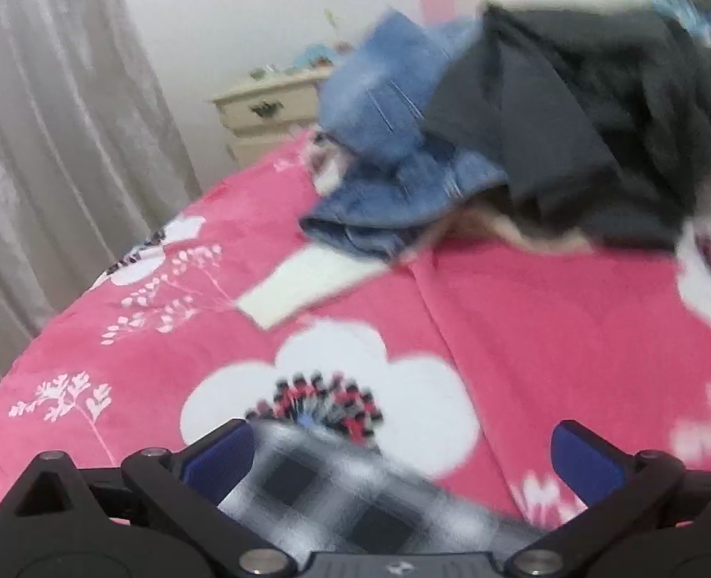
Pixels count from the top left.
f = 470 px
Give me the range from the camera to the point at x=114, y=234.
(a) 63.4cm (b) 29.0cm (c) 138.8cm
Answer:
(c) 138.8cm
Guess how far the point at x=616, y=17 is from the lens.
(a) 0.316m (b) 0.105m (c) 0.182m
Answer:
(a) 0.316m
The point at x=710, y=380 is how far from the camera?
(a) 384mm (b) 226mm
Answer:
(b) 226mm
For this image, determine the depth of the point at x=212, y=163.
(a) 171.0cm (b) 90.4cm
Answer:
(a) 171.0cm
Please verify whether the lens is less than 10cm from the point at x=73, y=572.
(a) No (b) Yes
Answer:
(b) Yes
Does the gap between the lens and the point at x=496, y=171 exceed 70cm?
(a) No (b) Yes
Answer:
(a) No
